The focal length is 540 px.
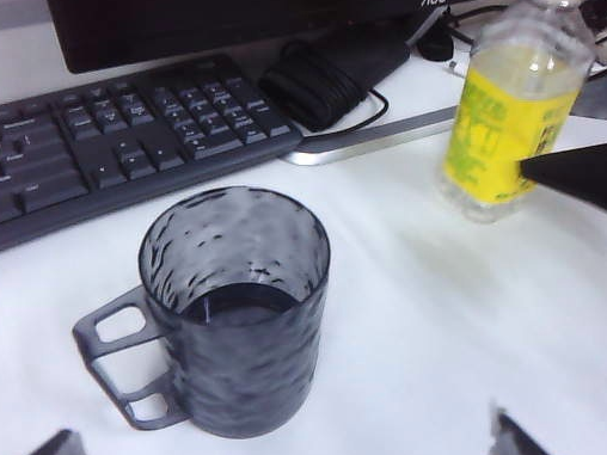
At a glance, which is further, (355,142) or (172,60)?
(172,60)

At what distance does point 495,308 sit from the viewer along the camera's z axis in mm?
323

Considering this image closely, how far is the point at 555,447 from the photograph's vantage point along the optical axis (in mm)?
265

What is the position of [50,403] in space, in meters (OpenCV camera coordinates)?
(-0.124, 0.086, 0.277)

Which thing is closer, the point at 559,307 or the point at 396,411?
the point at 396,411

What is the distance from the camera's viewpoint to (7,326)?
0.307 meters

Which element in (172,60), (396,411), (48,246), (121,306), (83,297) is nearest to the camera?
(121,306)

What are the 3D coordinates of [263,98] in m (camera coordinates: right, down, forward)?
(-0.031, -0.101, 0.428)

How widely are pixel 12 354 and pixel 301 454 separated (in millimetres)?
160

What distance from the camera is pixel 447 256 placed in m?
0.351

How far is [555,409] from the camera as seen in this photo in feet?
0.915

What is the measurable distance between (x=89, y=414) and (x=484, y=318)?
219 mm

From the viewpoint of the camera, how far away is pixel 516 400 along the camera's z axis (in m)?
0.282

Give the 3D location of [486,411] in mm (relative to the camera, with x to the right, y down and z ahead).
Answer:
(95, 95, 277)

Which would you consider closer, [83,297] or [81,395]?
[81,395]

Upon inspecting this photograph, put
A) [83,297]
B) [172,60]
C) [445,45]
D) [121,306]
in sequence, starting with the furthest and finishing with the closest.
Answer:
[445,45]
[172,60]
[83,297]
[121,306]

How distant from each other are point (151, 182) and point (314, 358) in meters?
0.173

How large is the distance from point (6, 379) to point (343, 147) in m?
0.261

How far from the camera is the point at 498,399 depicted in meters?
0.282

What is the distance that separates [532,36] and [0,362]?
0.327m

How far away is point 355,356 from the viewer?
29.8cm

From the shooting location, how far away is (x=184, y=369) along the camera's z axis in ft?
0.755

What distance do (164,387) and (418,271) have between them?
0.543 ft
